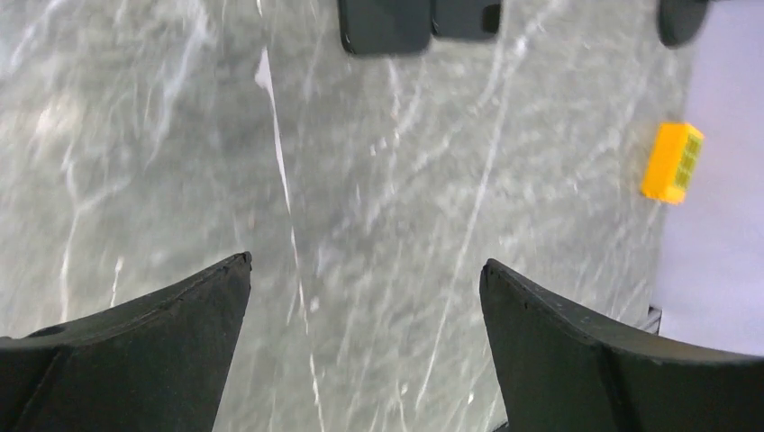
Sideways move to line up with the phone at [386, 26], please. -> Right: 0.008 metres
find the forward offset of the phone at [386, 26] from the fingertips along the gripper's pointing direction -> 0.188 metres
